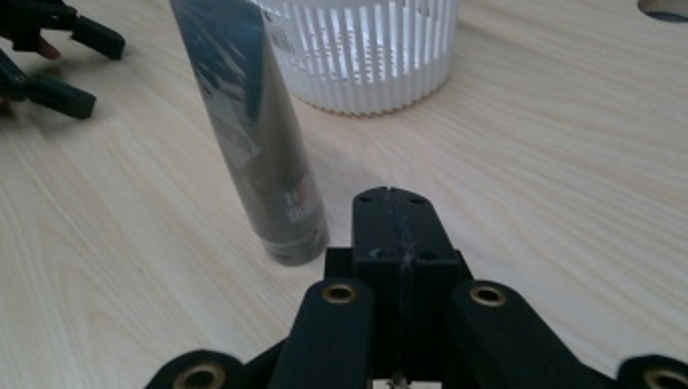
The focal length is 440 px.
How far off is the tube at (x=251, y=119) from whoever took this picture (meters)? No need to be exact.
around 0.16 m
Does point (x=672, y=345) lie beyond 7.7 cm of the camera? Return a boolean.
true
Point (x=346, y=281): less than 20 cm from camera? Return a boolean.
true
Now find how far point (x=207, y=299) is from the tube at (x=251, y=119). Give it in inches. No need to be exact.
around 4 in
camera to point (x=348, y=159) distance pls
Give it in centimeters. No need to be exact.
around 28 cm
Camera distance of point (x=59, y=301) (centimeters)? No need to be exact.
around 24 cm
